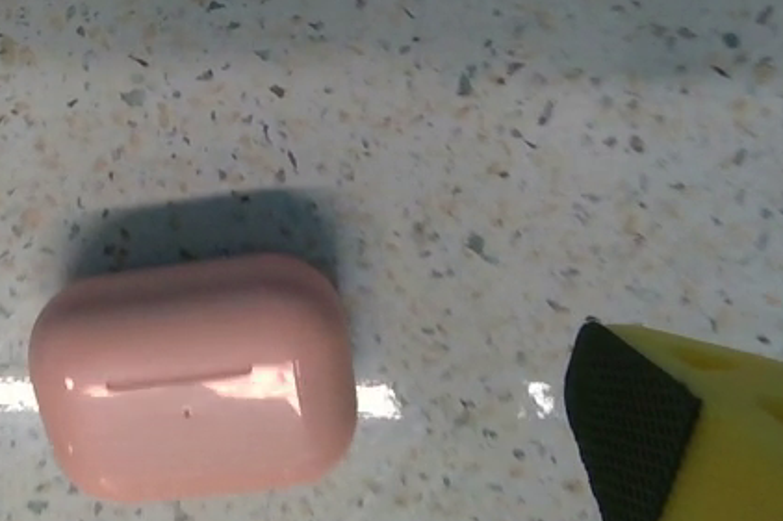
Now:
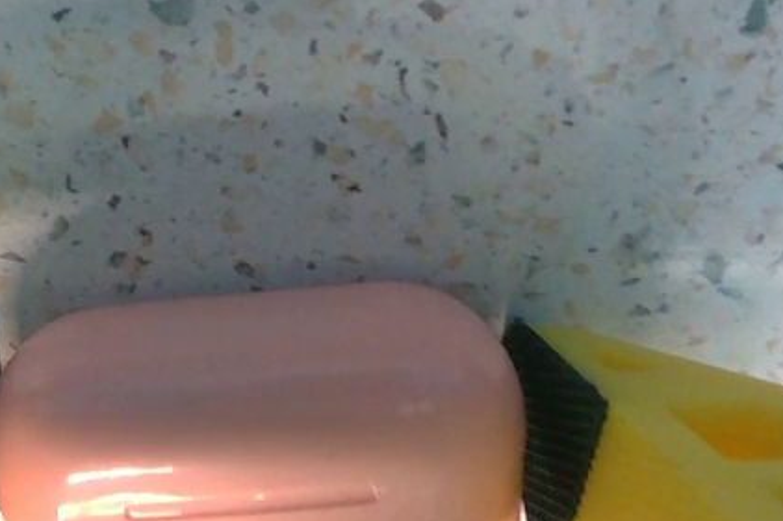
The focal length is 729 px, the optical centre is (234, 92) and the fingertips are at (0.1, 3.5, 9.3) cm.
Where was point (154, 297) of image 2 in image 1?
[131, 267]
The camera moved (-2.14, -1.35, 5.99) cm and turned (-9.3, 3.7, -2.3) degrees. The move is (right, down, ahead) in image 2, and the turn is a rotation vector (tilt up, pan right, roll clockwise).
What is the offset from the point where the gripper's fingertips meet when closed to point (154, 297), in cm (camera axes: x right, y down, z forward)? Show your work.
Same point in image 1: (131, 267)
Lens distortion: small
Without the rotation = (131, 267) rotated by (9.3, -3.7, 2.3) degrees = (81, 142)
Shift in y = 142 − 297 = -155 px
Pixels from centre = 142 − 92 = 50 px
Depth = (focal length × move down − pixels from centre × move ahead) / shift = (729 × (-1.35) − 50 × 5.99) / (-155) = (-984.15 − 299.5) / (-155) = -1283.65 / (-155) = 8.3 cm
Right of the camera = (x − centre x) × depth / focal length = (154 − 234) × 8.3 / 729 = -0.9 cm
Down from the camera = (y − centre y) × depth / focal length = (297 − 92) × 8.3 / 729 = 2.3 cm
From the fingertips = (right, down, depth) − fingertips = (-0.9, 2.3, 8.3) − (0.1, 3.5, 9.3) = (-1.0, -1.2, -1.0) cm
Between the fingers? maybe
